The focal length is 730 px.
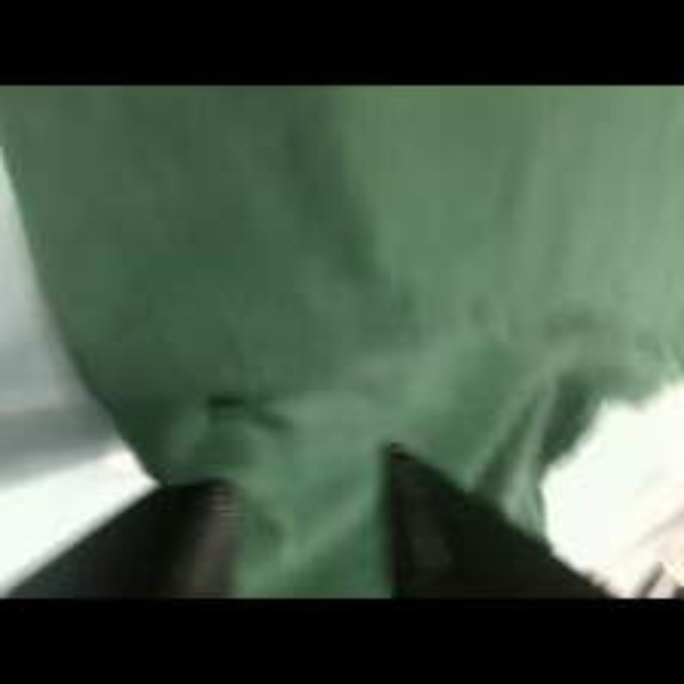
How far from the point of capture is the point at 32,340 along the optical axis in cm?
13.2

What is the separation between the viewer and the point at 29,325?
5.12 inches

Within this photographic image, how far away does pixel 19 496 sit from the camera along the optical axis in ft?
0.480

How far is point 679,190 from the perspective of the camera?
0.253 meters

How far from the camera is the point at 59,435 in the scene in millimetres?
145

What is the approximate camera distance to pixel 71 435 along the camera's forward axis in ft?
0.483

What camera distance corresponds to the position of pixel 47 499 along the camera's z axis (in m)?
0.151
